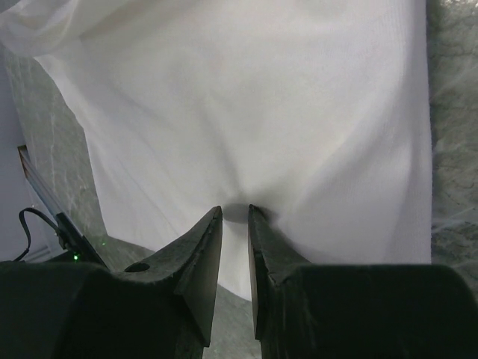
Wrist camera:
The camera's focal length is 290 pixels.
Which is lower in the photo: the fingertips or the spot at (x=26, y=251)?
the spot at (x=26, y=251)
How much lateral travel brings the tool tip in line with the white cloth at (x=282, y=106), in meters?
0.020 m right
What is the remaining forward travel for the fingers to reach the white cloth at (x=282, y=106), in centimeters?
1.5 cm
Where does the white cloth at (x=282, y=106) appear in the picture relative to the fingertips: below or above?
above
